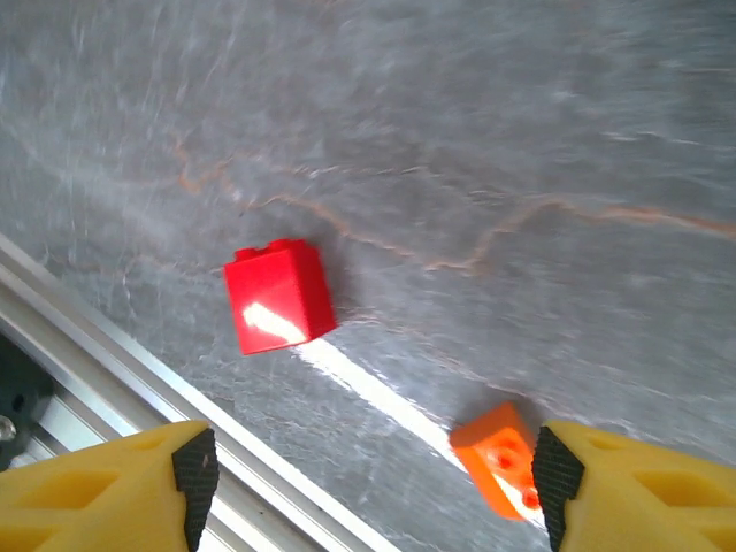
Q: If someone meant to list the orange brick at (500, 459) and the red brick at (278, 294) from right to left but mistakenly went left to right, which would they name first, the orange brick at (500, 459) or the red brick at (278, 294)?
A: The red brick
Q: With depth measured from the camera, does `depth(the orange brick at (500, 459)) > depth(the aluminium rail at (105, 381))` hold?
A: No
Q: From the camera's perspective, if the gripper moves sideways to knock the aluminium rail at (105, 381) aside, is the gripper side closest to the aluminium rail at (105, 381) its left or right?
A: Left
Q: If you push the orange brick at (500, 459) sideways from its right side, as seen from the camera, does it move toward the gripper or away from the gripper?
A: Toward the gripper
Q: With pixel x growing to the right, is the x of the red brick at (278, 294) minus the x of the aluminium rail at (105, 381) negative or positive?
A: Positive
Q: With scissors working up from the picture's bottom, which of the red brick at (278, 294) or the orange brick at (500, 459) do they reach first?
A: The orange brick
